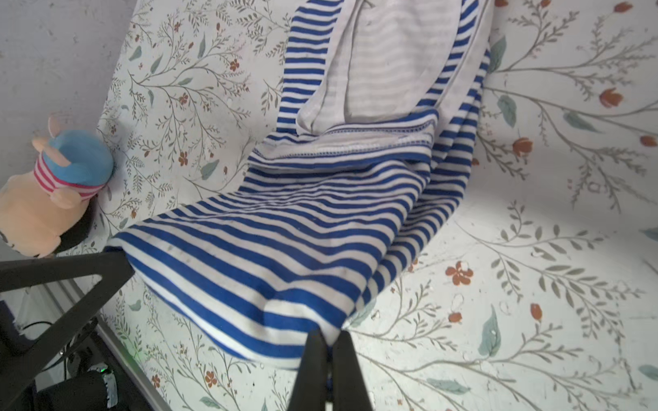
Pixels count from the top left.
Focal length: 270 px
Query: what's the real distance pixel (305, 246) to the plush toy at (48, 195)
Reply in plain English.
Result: Best guess: 425 mm.
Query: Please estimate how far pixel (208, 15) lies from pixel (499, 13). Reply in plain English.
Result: 334 mm or so.
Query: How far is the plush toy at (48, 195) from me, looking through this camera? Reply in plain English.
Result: Somewhere near 360 mm.
